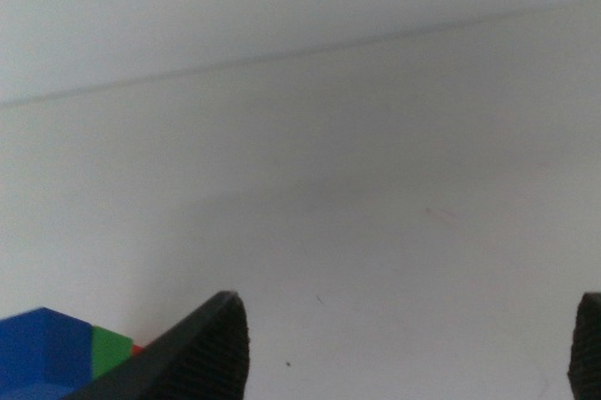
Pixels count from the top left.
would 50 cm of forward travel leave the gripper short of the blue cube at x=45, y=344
No.
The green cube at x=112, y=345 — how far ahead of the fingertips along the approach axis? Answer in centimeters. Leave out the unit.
25
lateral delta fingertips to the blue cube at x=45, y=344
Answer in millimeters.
233 to the left
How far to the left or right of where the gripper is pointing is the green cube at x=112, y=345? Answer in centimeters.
22 to the left
